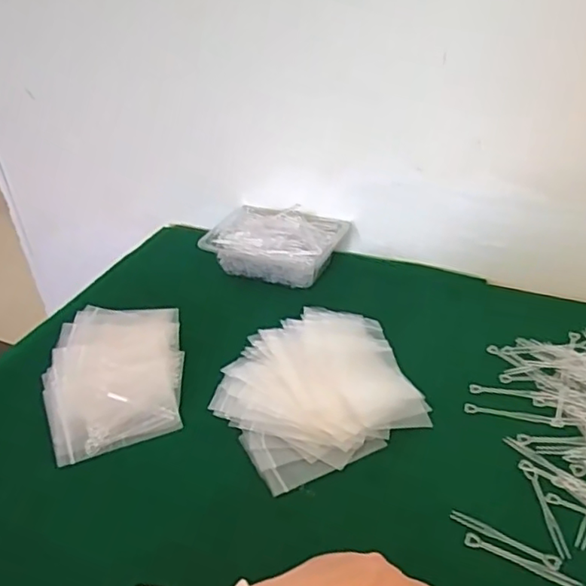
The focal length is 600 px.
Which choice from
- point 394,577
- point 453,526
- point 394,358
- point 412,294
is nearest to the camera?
point 394,577

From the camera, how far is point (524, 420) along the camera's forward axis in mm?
576

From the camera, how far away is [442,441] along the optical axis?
1.855ft

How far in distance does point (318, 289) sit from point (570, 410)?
12.99 inches

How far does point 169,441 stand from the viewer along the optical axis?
58.9 centimetres

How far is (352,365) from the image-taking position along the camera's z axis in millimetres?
631

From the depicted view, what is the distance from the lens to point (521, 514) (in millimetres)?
497

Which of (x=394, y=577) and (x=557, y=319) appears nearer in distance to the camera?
(x=394, y=577)

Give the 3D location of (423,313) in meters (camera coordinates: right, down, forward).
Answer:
(0.157, 0.025, 0.720)

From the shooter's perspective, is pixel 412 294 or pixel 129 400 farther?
pixel 412 294

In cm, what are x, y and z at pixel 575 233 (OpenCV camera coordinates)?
(33.0, -7.0, 70.3)

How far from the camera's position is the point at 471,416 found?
0.586 metres

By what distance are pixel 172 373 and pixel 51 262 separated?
0.577 m

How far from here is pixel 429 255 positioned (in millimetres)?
782

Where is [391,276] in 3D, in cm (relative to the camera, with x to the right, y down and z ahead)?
(12.9, -2.2, 79.1)

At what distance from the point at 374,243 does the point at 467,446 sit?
33.2 cm

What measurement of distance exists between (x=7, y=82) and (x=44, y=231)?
26.6 centimetres

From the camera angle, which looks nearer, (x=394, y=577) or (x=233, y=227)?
(x=394, y=577)

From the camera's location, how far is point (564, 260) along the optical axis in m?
0.719

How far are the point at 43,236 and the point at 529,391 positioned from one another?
863 mm

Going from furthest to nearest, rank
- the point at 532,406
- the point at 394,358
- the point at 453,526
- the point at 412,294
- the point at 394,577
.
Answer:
the point at 412,294, the point at 394,358, the point at 532,406, the point at 453,526, the point at 394,577

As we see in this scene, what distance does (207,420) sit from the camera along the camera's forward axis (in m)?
0.599

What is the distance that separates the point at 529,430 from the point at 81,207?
779 millimetres
